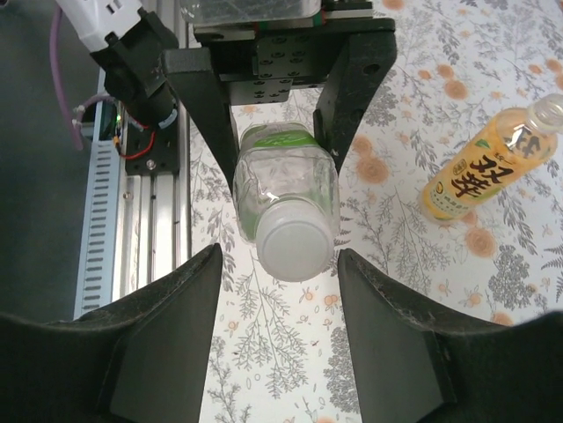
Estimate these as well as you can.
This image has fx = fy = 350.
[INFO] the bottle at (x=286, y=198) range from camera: 6 inches.
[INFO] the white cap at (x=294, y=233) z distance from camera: 5 inches.
